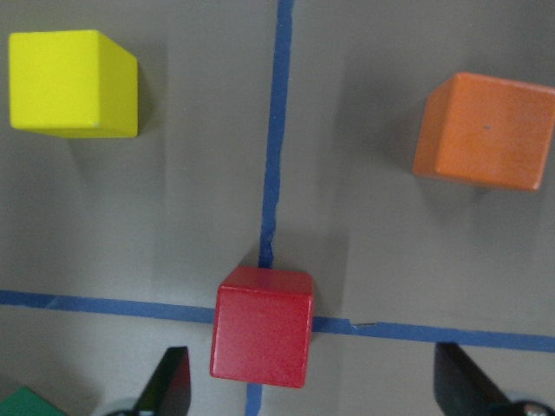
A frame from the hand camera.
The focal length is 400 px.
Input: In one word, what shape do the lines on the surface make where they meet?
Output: Cross
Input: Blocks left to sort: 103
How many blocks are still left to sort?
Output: There are 103 blocks left to sort.
Input: need distance the point at (371, 206) to the red block at (262, 336)
(in cm) Answer in a sentence.
Output: Measured point to point, the point at (371, 206) and the red block at (262, 336) are 10.0 centimeters apart.
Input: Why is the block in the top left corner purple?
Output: It's yellow, not purple.
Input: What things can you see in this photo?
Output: There are yellow, orange, red and green blocks on a grey surface with blue lines, and dark gripper tips at the bottom edge.
Input: Which is further off, the point at (323, 209) or the red block at (262, 336)? Answer in a sentence.
Output: As for the point at (323, 209) and the red block at (262, 336), the farther away is the point at (323, 209).
